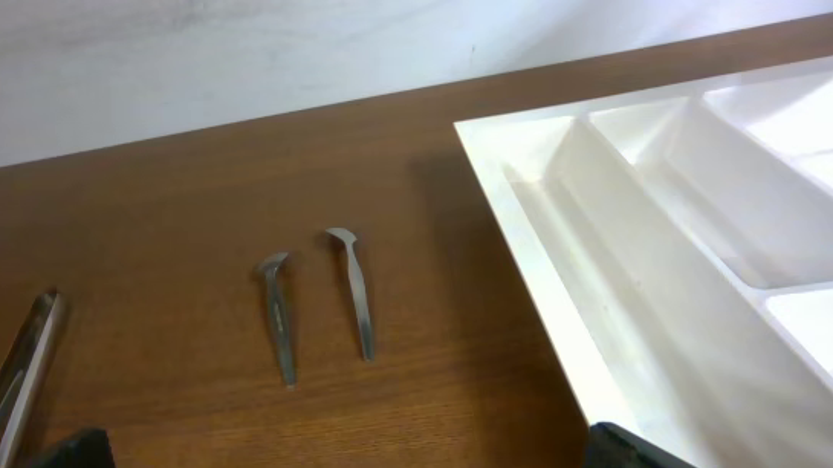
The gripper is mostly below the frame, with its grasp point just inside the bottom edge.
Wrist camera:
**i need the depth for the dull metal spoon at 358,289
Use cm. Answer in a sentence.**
The camera is 33.8 centimetres from the dull metal spoon at 358,289.

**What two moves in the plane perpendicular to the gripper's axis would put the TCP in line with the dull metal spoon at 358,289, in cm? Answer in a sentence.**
The sideways and vertical offset from the gripper's axis to the dull metal spoon at 358,289 is 0.4 centimetres right and 8.4 centimetres down.

